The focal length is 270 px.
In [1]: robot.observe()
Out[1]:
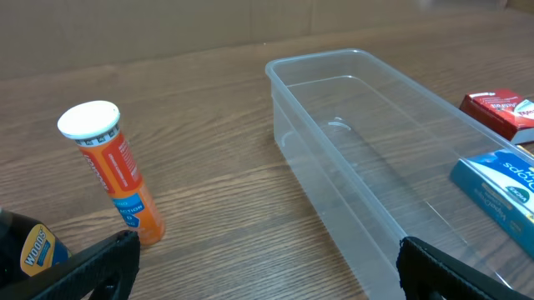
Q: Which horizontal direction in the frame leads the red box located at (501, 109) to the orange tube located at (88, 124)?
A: left
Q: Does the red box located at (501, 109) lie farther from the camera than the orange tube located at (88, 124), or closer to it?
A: farther
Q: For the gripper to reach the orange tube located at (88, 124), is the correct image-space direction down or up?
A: up
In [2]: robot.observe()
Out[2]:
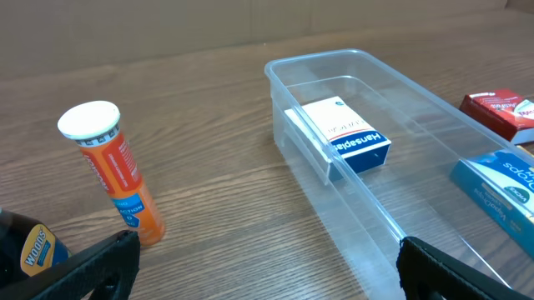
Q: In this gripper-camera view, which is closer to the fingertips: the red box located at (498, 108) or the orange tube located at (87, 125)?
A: orange tube
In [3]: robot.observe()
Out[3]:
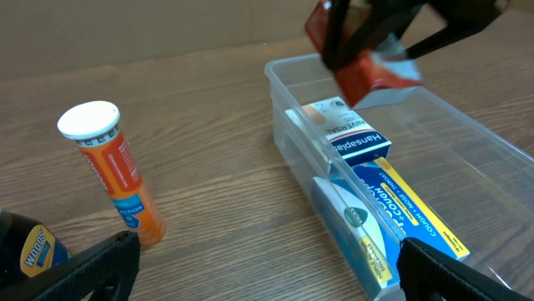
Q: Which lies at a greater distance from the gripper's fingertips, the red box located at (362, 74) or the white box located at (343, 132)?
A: white box
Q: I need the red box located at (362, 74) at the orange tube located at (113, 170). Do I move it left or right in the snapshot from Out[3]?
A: left
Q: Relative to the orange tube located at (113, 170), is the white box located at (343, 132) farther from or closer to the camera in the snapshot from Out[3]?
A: farther
